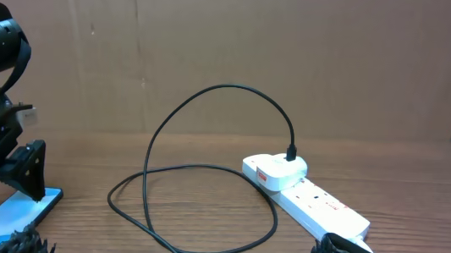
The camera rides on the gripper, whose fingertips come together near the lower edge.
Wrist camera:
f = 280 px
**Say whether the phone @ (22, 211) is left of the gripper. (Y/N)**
Y

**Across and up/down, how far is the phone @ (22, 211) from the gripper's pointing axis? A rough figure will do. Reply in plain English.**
You'd move 23 centimetres to the left and 17 centimetres down.

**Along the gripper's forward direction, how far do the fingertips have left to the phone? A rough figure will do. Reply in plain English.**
Approx. 24 centimetres.

